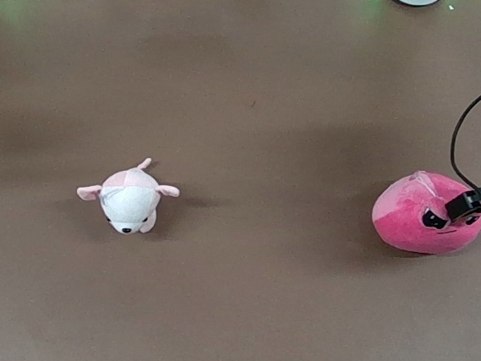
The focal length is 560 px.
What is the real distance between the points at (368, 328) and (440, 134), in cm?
43.4
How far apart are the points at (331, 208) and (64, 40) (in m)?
0.691
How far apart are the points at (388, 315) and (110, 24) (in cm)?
85.4
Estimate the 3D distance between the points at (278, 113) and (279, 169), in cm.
12.6
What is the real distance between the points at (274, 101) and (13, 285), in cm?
65.1
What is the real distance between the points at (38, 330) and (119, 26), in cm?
68.0
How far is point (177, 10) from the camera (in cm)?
127.1
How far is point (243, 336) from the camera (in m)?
1.025
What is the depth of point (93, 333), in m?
1.035
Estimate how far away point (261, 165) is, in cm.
114.5
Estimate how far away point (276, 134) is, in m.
1.171
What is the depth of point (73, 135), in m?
1.176
